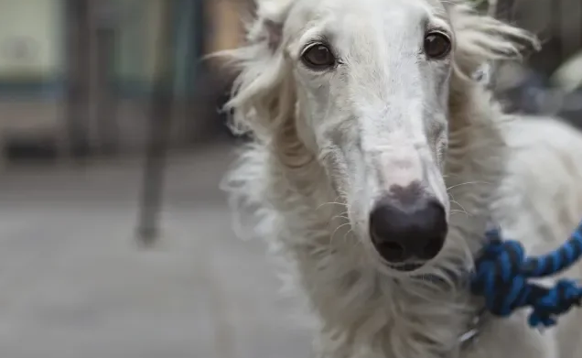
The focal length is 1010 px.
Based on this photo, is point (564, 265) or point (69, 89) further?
point (69, 89)

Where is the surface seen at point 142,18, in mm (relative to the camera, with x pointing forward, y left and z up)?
(20329, 3017, 3251)

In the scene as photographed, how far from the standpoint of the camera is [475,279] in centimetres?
206

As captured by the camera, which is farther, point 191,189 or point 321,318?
point 191,189

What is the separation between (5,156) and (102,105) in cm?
237

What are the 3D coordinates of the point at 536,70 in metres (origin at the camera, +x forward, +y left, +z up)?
(24.87, -5.96, 2.64)

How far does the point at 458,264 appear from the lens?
204cm

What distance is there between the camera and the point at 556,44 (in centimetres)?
3057

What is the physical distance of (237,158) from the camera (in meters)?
2.53

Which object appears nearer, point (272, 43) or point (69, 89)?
point (272, 43)

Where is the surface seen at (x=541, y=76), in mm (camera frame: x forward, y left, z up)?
(21644, -5282, 2165)

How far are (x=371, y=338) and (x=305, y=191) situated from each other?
336mm

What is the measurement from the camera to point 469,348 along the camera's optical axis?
79.4 inches

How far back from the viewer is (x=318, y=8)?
193 cm

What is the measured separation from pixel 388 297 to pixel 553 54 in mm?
29835

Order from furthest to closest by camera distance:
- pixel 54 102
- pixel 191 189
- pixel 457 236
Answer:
pixel 54 102, pixel 191 189, pixel 457 236

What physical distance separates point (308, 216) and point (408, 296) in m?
0.26

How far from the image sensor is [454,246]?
79.4 inches

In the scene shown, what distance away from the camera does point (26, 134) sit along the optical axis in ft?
61.3

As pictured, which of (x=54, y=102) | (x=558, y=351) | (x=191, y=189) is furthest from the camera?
(x=54, y=102)

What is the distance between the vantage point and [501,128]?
2.15 meters

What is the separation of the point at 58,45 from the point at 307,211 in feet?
58.7

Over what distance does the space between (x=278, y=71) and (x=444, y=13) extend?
36 centimetres
